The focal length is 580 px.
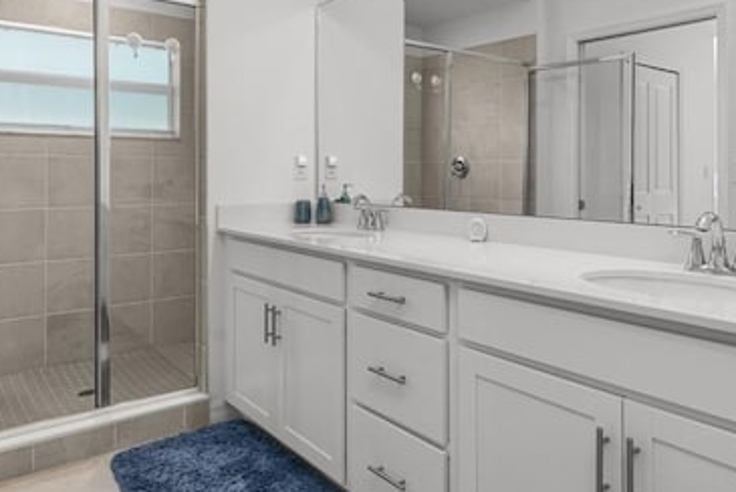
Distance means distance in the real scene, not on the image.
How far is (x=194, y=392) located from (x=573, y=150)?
1.82 metres

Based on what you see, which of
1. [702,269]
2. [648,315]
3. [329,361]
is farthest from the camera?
[329,361]

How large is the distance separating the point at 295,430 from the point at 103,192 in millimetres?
1208

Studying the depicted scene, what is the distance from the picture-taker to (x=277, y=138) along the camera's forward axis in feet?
8.62

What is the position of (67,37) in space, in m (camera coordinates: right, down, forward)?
(-1.24, -0.86, 2.21)

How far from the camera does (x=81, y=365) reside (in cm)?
245

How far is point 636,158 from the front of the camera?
1.72 meters

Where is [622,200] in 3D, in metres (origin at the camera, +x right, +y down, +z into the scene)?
(0.74, -0.14, 1.75)

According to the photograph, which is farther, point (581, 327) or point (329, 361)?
point (329, 361)

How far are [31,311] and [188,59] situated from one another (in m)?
1.39

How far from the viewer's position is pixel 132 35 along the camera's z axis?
2.28 m

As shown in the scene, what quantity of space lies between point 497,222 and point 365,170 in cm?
76

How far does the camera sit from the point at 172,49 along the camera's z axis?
2376 millimetres

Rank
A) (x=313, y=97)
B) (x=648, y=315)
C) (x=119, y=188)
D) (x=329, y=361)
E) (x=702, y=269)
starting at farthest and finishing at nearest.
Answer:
1. (x=313, y=97)
2. (x=119, y=188)
3. (x=329, y=361)
4. (x=702, y=269)
5. (x=648, y=315)

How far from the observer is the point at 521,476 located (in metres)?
1.34

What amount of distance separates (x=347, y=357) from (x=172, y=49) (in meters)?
1.53

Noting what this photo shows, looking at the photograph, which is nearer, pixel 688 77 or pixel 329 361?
pixel 688 77

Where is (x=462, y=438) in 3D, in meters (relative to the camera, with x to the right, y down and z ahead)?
(0.22, 0.46, 1.46)

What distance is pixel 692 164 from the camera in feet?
5.19

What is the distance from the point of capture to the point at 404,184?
2.47 metres

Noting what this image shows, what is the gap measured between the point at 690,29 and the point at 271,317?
160 cm

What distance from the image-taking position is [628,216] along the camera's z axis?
5.68ft

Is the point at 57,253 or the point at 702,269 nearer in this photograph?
the point at 702,269
